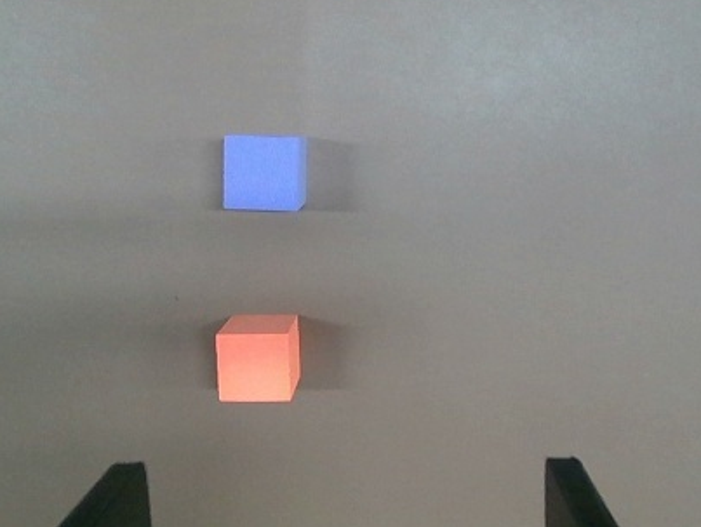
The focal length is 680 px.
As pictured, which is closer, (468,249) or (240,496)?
(468,249)

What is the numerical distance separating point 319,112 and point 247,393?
0.828 feet

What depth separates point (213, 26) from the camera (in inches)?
22.98

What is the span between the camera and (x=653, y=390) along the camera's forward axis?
0.626m

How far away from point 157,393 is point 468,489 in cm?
31.4

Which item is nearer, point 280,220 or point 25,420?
point 280,220

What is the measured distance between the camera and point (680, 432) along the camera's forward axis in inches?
24.93

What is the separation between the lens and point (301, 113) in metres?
0.595

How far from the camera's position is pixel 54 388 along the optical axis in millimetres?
667

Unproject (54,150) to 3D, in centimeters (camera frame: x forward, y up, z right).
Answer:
(61.7, 10.3, -26.6)

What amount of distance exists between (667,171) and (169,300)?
47.0 centimetres

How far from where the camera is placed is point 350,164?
1.972 feet

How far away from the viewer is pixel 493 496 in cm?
66.1

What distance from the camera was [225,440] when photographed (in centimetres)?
66.7

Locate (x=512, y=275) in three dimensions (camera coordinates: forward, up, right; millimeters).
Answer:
(612, -11, 149)

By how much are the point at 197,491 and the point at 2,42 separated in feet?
1.489

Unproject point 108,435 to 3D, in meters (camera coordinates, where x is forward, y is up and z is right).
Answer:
(0.674, -0.166, -0.233)

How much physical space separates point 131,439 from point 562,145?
49.3cm

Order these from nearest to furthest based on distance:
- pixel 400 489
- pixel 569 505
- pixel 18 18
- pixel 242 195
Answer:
pixel 569 505, pixel 242 195, pixel 18 18, pixel 400 489

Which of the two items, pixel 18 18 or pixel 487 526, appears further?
pixel 487 526

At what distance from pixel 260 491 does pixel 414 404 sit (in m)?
0.176

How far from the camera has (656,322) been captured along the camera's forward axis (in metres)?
0.612

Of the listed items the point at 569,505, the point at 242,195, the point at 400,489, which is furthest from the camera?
the point at 400,489
